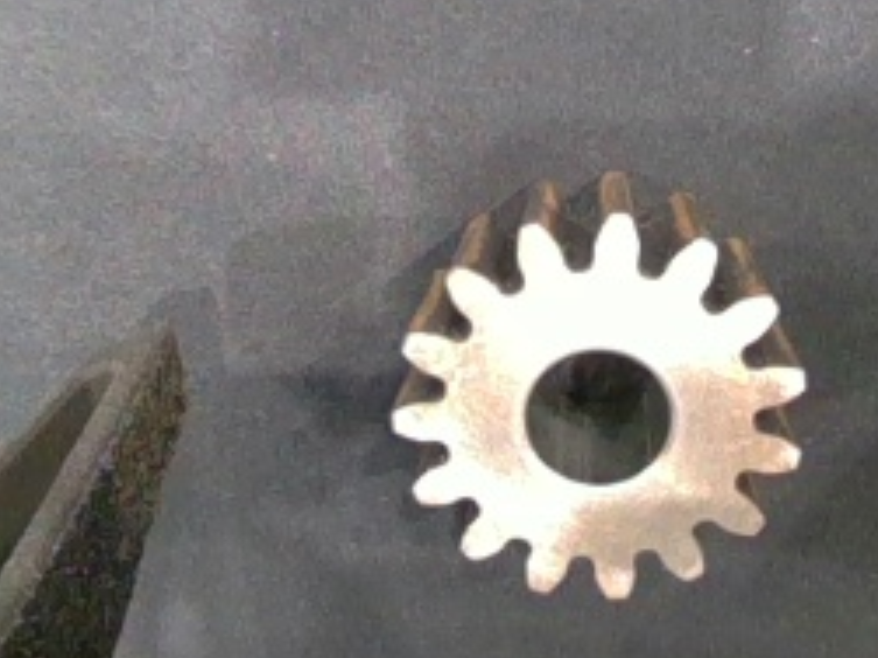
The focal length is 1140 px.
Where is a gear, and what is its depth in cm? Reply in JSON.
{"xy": [596, 337], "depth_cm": 11.1}
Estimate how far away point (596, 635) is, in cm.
15.4
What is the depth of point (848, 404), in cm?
13.9
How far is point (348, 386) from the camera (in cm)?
14.2
